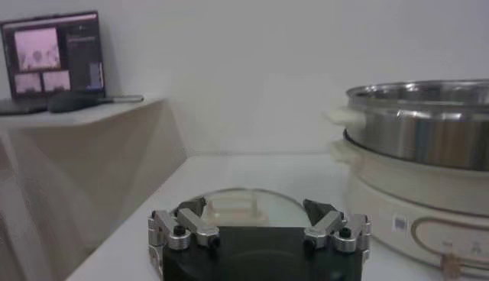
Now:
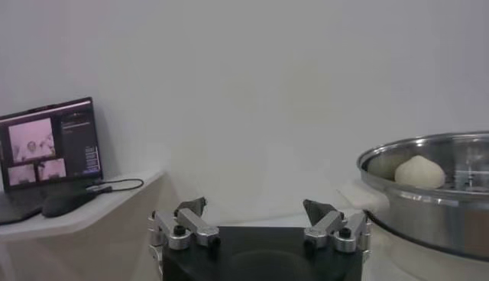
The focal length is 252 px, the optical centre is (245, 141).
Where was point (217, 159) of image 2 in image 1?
[217, 90]
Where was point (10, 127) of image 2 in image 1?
[16, 33]
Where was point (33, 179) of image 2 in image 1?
[38, 89]
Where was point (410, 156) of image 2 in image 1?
[399, 98]
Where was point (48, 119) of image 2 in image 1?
[54, 29]
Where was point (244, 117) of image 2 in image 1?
[249, 51]
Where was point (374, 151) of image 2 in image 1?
[365, 88]
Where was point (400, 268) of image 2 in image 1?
[367, 183]
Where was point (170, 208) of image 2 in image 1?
[168, 134]
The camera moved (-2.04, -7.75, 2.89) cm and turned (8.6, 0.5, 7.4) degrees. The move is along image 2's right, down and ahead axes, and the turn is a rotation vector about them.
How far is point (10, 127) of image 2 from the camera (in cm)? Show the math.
Match in image 1: (16, 33)
Lens distortion: small
With the camera's turn undone = (16, 33) rotated by (-8.6, -0.5, -7.4) degrees = (13, 103)
Disparity in y = 103 - 127 = -24 px
Pixels from centre = 103 - 141 = -38 px
Depth = (focal length * move down - pixels from centre * move ahead) / disparity = (252 * (-7.75) - (-38) * 2.89) / (-24) = (-1953 - (-109.82)) / (-24) = -1843.18 / (-24) = 76.8 cm
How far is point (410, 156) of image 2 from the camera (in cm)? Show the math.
Match in image 1: (399, 98)
Lens distortion: small
With the camera's turn undone = (399, 98) rotated by (-8.6, -0.5, -7.4) degrees = (389, 117)
Disparity in y = 117 - 156 = -39 px
Pixels from centre = 117 - 141 = -24 px
Depth = (focal length * move down - pixels from centre * move ahead) / disparity = (252 * (-7.75) - (-24) * 2.89) / (-39) = (-1953 - (-69.36)) / (-39) = -1883.64 / (-39) = 48.3 cm
